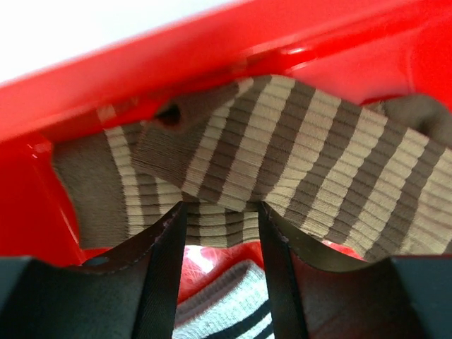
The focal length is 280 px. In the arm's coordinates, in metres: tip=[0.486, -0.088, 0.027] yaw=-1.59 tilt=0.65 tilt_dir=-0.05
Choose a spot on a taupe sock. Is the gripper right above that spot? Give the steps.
Taupe sock: at (357, 179)
Where the gripper would land: (221, 208)
Offset right in the image ≈ 0.071 m
Offset up in the image ≈ 0.016 m
Image right, in the arm's axes = (cos(yaw), sin(yaw)) = (cos(-1.59), sin(-1.59)) = (-0.019, -1.000)
Image up, in the arm's axes = (-sin(yaw), cos(yaw)) = (1.000, -0.019)
Move = offset right × image right + offset up × image up = 0.071 × (-0.019, -1.000) + 0.016 × (1.000, -0.019) = (0.015, -0.071) m
New position = tip + move = (0.486, -0.088) + (0.015, -0.071) = (0.501, -0.159) m
Length of the move = √(0.015² + (-0.071)²) = 0.073 m
Lined up (within 0.02 m)? 0.073 ≥ 0.02, so no
